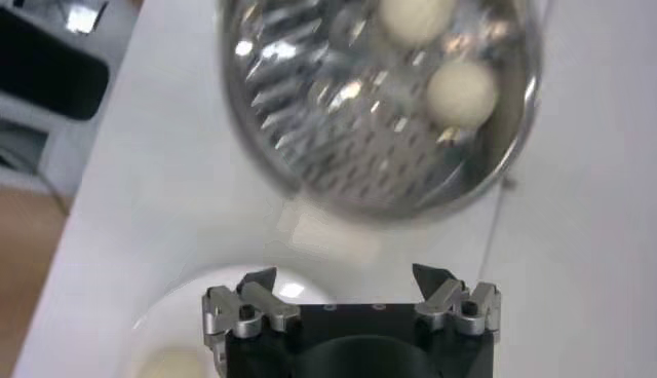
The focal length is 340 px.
Estimate how far from the lens the steamer at (x=309, y=134) is. Give it in m. Digits only.

0.333

Which has the larger distance to the camera, the surface at (x=493, y=58) or the plate baozi at (x=168, y=362)?

plate baozi at (x=168, y=362)

Compute the depth of the surface at (x=535, y=33) in camera coordinates. Give it in m. Digits only.

0.330

